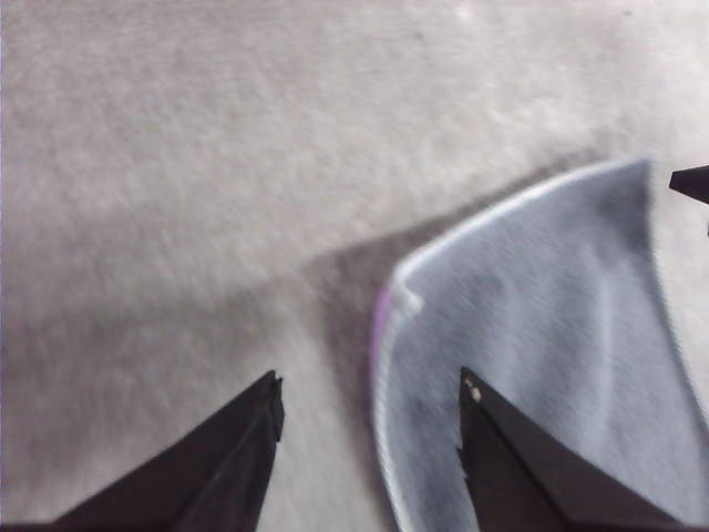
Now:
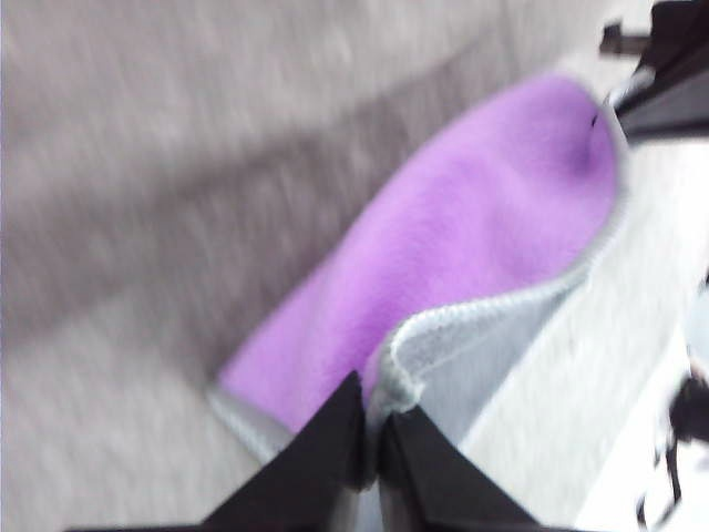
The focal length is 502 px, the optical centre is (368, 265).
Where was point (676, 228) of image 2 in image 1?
out of view
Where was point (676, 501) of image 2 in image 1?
out of view
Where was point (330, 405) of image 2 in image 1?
on the gripper
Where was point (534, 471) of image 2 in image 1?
out of view
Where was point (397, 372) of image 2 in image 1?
moved
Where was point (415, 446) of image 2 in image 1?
on the gripper
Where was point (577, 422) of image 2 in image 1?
out of view
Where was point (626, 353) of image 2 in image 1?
out of view
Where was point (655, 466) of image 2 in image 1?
out of view
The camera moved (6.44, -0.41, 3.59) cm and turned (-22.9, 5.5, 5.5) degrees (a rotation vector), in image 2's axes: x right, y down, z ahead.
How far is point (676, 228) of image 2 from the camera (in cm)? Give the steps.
Match in image 1: out of view, so can't triangulate
Depth ≈ 43.7 cm
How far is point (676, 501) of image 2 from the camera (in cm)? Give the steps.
Match in image 1: out of view, so can't triangulate
Depth ≈ 50.6 cm
